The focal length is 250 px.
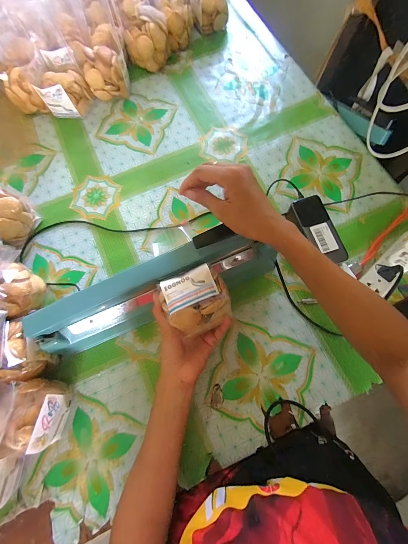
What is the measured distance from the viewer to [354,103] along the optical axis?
0.559 m

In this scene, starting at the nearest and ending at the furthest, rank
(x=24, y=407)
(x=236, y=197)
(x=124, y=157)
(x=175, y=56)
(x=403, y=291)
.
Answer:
(x=236, y=197) → (x=24, y=407) → (x=403, y=291) → (x=124, y=157) → (x=175, y=56)

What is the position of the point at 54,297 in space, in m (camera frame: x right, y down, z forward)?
(-0.272, 0.047, 0.465)

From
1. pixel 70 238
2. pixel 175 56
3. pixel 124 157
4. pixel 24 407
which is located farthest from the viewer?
pixel 175 56

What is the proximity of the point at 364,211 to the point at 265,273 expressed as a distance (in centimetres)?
22.9

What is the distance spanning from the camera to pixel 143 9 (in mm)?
552

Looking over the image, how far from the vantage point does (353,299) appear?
29.9cm

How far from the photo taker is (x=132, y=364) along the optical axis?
1.405ft

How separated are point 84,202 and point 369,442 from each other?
1.110 metres

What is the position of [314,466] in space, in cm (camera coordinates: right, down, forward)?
(13.6, 23.9, 31.4)

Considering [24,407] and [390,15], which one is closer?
[24,407]

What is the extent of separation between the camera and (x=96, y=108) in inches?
23.01

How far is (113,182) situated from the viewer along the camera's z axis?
1.741 feet

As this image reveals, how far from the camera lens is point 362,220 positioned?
0.481 meters

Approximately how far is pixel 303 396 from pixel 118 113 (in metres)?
0.679

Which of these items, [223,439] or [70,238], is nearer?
[223,439]

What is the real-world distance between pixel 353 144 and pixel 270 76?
0.254 meters

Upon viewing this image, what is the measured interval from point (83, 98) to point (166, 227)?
34.1 centimetres

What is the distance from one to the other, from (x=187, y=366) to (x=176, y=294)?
10.5 cm

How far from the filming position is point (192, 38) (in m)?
0.631

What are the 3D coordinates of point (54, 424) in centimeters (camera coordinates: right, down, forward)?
(-20.8, 21.2, 35.5)

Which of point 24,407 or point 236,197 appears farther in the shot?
point 24,407

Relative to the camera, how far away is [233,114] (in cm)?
56.5
